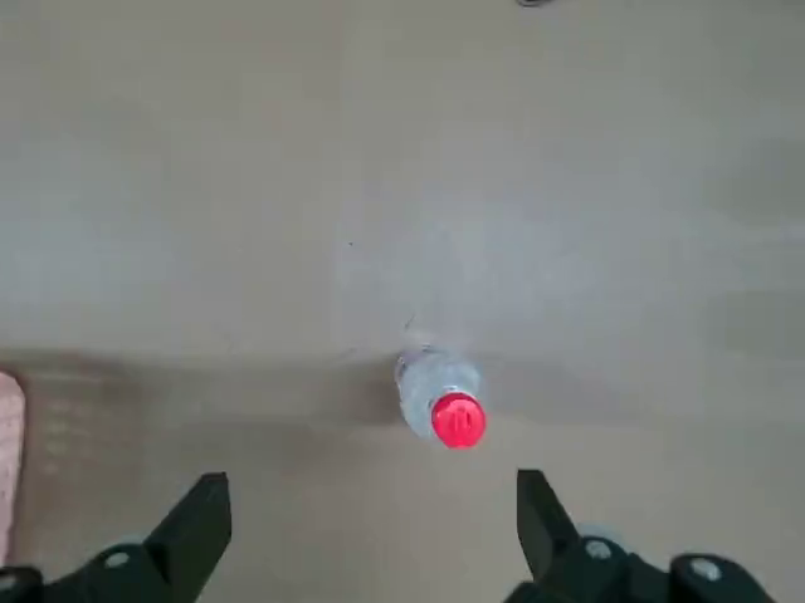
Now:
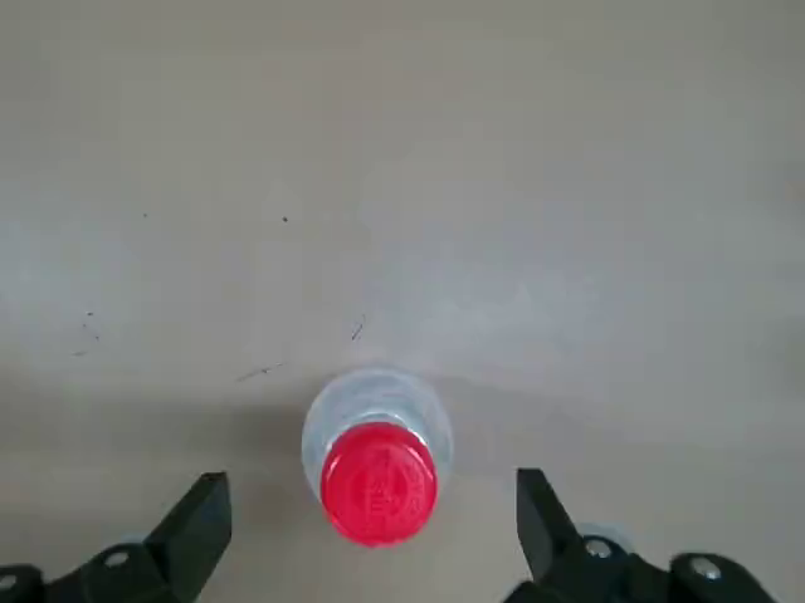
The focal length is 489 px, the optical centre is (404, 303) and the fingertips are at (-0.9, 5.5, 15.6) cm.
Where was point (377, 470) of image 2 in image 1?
[459, 415]
